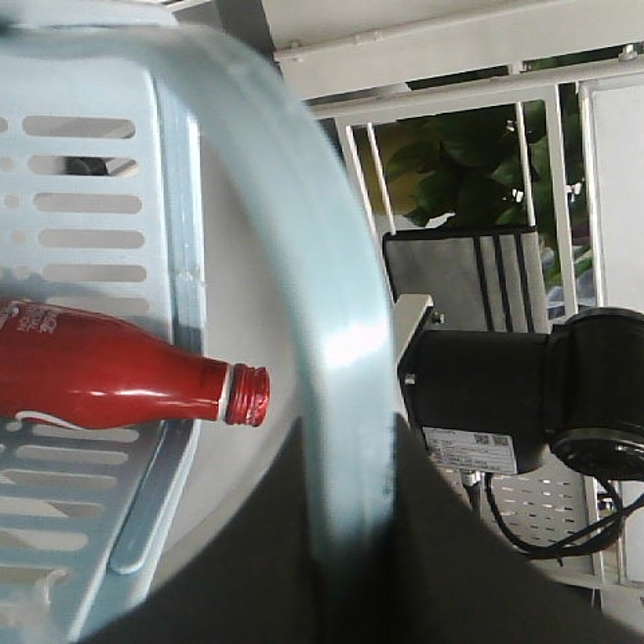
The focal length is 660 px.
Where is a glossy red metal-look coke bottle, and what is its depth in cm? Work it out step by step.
Position in the image: (78, 369)
Opposite edges: (86, 428), (103, 315)
Apparent size = √((103 − 86)² + (428 − 315)²) = 114 px
Real size ≈ 4.7 cm
Distance from the camera = focal length × real size ÷ apparent size = 660 × 4.7 ÷ 114 = 27.2 cm
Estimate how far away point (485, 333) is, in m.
0.436
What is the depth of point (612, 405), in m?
0.385
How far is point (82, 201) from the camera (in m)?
0.286
